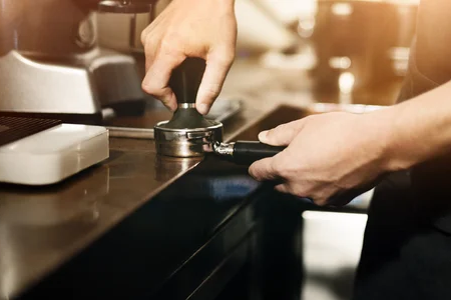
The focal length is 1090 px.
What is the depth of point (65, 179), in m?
1.038
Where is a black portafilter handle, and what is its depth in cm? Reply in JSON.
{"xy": [253, 151], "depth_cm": 109.8}
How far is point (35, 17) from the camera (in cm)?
123.5
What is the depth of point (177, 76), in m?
1.156
